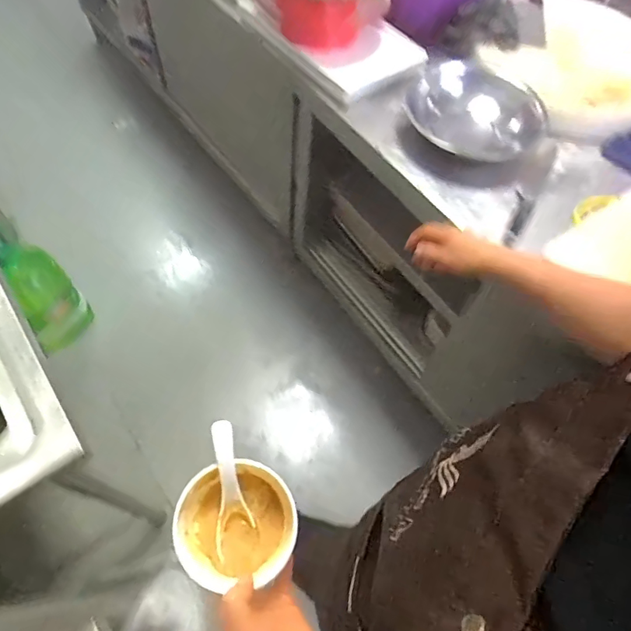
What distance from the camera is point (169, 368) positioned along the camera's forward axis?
1.615m

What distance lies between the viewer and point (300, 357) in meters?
1.636

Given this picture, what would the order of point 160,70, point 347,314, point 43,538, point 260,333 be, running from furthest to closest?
point 160,70 → point 260,333 → point 347,314 → point 43,538

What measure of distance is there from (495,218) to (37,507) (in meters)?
1.214

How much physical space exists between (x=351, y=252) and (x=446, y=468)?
115.6cm

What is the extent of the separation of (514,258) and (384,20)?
2.845 feet

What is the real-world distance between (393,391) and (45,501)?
3.224ft

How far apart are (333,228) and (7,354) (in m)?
0.997

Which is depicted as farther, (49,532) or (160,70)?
(160,70)

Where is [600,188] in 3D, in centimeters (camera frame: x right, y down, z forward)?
(58.5, -26.0, 93.3)

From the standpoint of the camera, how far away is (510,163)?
865mm

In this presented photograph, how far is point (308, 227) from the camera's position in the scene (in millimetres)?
1524

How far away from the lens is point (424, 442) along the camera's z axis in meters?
1.419

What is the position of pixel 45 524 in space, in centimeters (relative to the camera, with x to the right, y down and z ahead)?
(-64.5, 49.9, 108.8)

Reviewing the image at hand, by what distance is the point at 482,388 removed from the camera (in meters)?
1.208

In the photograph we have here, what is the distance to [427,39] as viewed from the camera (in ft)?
4.406

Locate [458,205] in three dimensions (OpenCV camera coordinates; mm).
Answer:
(281, -215, 893)

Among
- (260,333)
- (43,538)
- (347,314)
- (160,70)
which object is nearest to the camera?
(43,538)

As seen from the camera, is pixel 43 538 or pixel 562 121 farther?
pixel 43 538

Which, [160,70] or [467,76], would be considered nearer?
[467,76]

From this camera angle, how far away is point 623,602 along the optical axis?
22.9 cm

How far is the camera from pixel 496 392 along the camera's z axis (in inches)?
46.95

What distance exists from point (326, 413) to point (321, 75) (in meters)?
0.973
